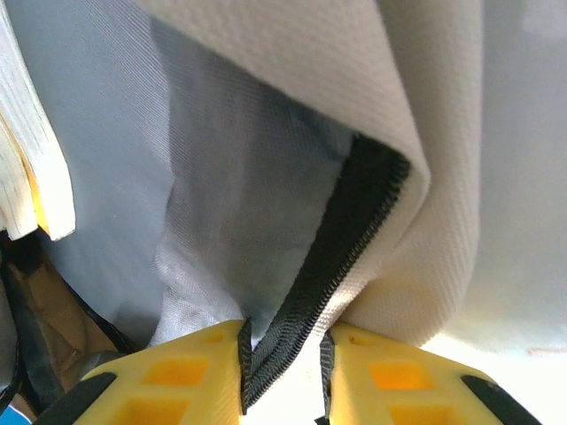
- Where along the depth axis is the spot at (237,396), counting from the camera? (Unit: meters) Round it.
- About 0.08 meters.
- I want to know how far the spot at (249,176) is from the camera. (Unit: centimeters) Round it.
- The depth is 8 centimeters.
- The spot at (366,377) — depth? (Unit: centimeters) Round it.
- I'd say 6 centimeters.
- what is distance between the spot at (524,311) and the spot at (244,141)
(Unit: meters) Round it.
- Close to 0.07 meters.
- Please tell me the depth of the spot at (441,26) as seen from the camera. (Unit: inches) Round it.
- Roughly 2 inches.
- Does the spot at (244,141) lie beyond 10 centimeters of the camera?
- No.
